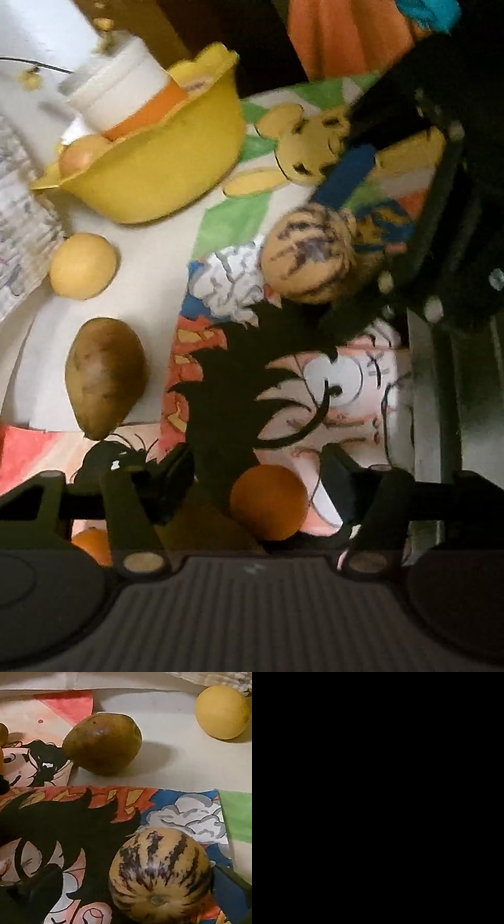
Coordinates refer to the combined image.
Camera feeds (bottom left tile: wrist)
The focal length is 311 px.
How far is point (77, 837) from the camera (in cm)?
21.3
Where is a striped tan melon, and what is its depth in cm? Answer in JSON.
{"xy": [160, 876], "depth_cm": 13.9}
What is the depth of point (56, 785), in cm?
25.8
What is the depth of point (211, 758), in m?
0.291
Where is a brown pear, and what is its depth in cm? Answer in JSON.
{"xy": [102, 744], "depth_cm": 24.3}
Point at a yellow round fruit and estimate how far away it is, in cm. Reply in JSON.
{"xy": [221, 712], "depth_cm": 29.3}
